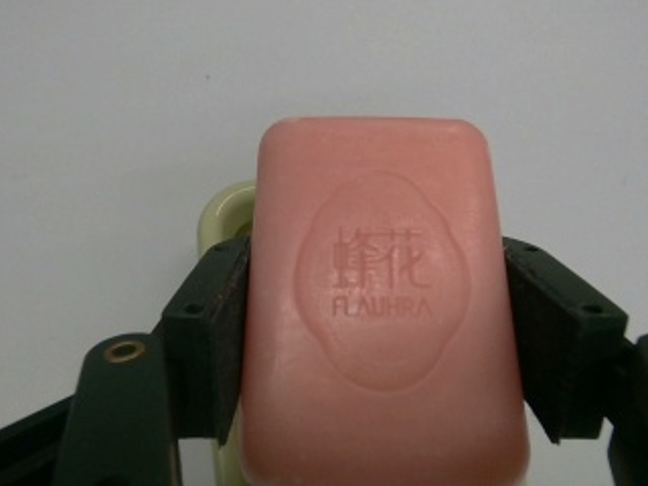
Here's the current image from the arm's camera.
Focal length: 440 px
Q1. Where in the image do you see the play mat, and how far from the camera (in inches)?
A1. not in this picture

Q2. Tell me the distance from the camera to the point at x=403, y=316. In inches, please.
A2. 3.0

